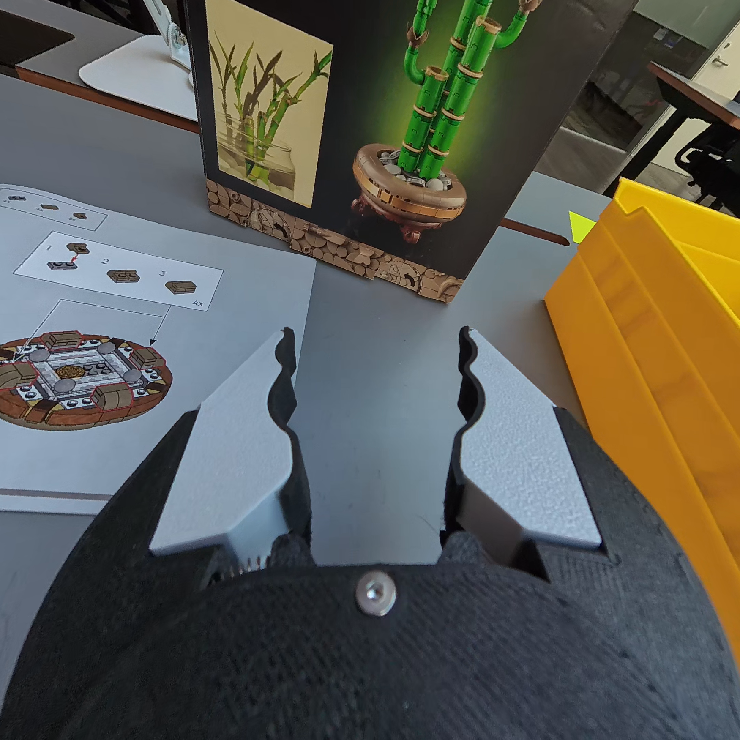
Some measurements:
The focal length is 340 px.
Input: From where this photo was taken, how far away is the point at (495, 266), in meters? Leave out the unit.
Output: 0.306
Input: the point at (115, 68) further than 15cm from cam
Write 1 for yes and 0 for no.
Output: 1
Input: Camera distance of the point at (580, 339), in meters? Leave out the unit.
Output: 0.243
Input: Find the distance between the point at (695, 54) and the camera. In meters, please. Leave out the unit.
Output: 2.950
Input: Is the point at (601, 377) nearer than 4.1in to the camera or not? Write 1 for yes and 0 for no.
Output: 0
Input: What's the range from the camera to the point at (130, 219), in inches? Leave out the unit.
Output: 8.8
